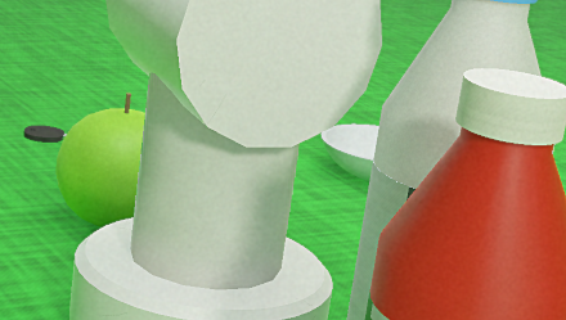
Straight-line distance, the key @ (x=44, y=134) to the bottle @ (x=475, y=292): 49.7 centimetres.
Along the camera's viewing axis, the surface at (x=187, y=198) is 52.5 centimetres out.
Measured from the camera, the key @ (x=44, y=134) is 80.3 centimetres away.
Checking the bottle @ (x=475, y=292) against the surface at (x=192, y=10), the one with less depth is the bottle @ (x=475, y=292).
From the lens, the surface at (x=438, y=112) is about 43.3 centimetres away.
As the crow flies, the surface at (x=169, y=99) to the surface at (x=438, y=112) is 13.0 centimetres.
